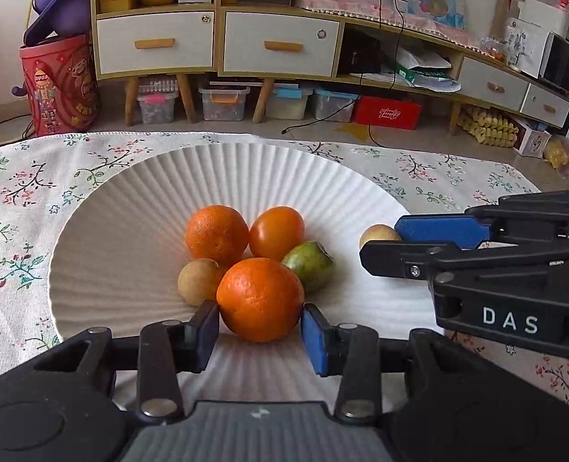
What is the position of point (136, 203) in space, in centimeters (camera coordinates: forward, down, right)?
(19.8, -1.8, -9.3)

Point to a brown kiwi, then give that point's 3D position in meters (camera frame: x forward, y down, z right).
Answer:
(198, 282), at (0.167, 0.027, -0.044)

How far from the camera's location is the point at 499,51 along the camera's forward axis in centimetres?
114.7

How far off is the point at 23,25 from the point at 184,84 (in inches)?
30.20

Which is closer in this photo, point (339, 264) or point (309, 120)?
point (339, 264)

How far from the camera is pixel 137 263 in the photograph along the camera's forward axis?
0.580 ft

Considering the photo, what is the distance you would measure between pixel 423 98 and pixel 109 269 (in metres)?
1.444

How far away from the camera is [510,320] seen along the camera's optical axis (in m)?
0.080

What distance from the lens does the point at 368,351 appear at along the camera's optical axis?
0.285 ft

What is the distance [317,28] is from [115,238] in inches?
39.71

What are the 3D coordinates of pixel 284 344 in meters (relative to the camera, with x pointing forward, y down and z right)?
(0.163, 0.057, 0.000)

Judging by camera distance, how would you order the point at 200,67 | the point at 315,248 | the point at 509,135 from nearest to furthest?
1. the point at 315,248
2. the point at 200,67
3. the point at 509,135

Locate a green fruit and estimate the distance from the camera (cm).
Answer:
(309, 267), 18.0 cm

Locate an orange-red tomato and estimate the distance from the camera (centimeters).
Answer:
(277,233), 19.6 centimeters

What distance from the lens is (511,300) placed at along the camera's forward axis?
79 mm

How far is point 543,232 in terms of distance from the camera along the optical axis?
128 mm

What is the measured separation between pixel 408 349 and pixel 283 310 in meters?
0.062

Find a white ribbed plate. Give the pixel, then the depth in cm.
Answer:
[125,212], 19.0 cm

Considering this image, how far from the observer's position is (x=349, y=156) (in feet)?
1.170

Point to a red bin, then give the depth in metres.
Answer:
(60, 85), 0.834 metres

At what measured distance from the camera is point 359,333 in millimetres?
99

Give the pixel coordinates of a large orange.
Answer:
(260, 298)

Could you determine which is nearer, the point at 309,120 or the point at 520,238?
the point at 520,238
